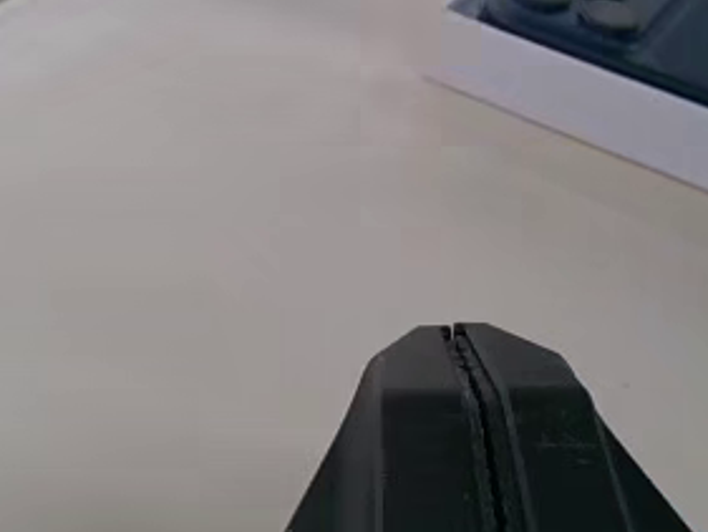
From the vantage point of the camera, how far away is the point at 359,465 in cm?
7.2

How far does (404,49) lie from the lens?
264 millimetres

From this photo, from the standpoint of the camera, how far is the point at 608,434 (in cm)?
7.4

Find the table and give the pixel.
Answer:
(56, 369)

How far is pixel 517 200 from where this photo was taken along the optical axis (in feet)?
0.74

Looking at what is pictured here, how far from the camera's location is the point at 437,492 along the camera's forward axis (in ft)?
0.22

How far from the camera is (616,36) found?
23.1 centimetres

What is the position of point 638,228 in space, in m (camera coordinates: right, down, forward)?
(0.064, -0.008, 0.222)

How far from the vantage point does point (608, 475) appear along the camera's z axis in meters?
0.07

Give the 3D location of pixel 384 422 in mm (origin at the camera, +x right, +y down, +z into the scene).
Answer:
(2, 12, 74)

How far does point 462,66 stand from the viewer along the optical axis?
24.6 centimetres
